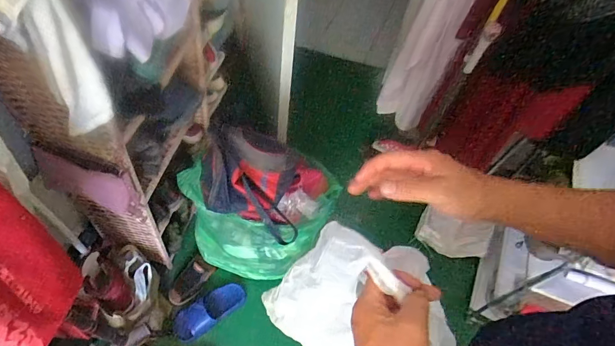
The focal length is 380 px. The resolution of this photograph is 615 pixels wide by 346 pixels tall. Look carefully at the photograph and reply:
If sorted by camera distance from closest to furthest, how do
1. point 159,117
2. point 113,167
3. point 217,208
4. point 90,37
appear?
point 90,37 < point 113,167 < point 159,117 < point 217,208

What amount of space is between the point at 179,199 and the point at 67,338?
553 millimetres

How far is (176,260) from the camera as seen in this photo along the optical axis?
1.37m

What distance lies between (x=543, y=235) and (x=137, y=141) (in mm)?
956

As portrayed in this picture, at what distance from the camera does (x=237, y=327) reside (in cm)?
141.7

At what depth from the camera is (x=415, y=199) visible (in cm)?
44.1

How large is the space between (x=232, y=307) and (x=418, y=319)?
3.978 ft

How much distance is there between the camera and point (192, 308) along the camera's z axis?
4.478 ft

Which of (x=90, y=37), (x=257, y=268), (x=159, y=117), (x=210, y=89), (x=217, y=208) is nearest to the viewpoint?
(x=90, y=37)

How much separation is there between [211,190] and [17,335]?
2.521 ft

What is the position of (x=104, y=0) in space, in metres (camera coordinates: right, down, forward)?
(-0.370, -0.311, 0.661)

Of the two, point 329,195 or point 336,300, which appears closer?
point 336,300

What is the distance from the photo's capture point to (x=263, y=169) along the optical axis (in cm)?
116.5

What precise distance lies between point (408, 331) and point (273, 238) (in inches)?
34.01

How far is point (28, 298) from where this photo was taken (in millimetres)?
469

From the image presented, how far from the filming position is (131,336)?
117.7 cm

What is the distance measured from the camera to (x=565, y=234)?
0.43m

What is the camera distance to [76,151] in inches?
34.96

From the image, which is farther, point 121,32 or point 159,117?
point 159,117

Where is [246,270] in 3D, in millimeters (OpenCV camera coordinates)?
(-226, 360, 1335)

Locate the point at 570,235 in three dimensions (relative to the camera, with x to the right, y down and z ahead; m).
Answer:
(0.269, 0.068, 0.430)

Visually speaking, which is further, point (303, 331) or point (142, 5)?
point (142, 5)

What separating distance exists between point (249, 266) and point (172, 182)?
0.40 m
